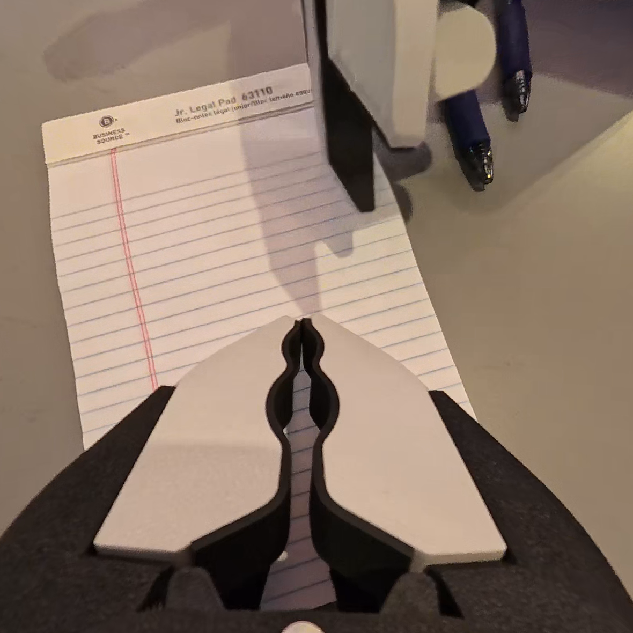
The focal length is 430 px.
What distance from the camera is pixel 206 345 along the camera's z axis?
6.06 inches

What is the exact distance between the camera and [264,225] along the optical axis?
17.3 cm

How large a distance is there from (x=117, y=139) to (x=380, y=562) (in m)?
0.191

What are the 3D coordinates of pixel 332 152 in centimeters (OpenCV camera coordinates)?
(0.4, -4.8, 13.2)

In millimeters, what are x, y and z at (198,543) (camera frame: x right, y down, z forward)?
(-18, 34, 62)

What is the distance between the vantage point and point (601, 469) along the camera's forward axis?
0.461ft

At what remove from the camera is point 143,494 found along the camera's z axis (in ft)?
0.225

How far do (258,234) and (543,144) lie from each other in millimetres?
126

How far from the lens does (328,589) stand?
0.412 feet

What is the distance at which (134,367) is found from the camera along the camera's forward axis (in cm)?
15.0

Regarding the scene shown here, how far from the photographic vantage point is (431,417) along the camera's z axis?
0.290ft

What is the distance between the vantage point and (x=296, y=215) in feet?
0.572

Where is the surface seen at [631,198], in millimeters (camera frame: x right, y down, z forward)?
(126, -46, 180)

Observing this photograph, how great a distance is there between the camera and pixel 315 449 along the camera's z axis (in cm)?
8.0

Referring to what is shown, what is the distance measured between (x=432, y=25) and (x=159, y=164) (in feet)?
0.448
